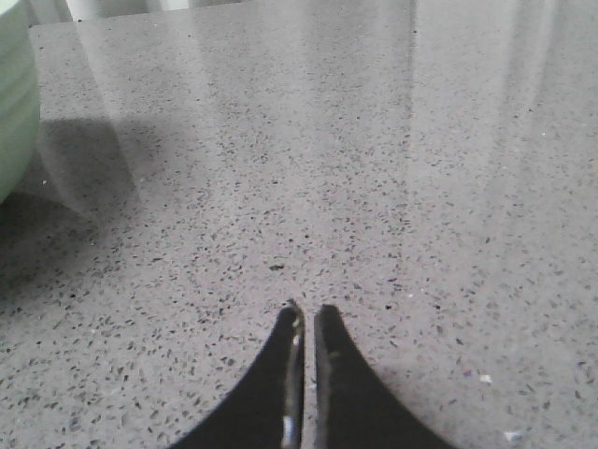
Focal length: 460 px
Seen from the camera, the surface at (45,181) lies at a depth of 26.8 cm.
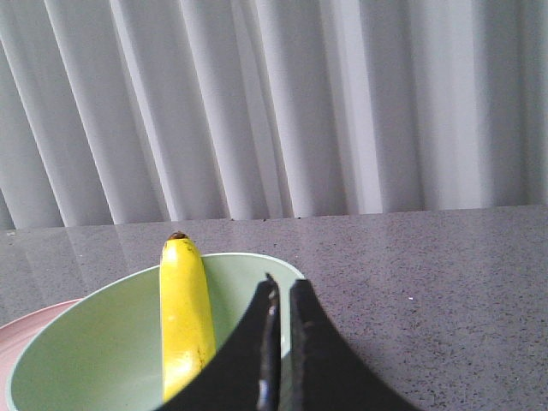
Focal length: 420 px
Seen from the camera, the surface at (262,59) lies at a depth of 67.4 cm.
